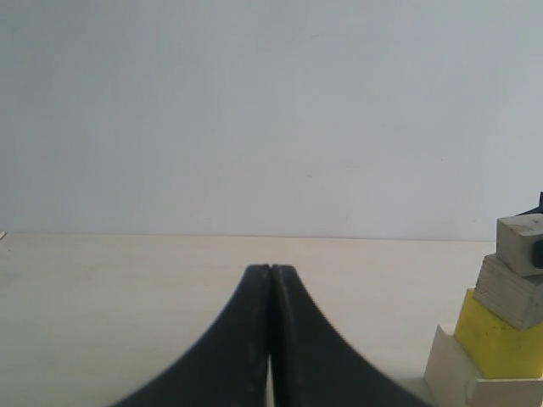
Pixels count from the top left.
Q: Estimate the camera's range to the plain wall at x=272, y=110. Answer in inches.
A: 26.9 inches
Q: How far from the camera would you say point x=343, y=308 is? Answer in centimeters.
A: 60.0 centimeters
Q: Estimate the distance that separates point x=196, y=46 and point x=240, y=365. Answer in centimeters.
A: 62.4 centimeters
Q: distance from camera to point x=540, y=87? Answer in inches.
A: 27.7 inches
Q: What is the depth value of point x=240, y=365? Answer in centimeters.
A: 6.9 centimeters
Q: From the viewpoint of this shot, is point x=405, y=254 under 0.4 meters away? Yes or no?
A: No
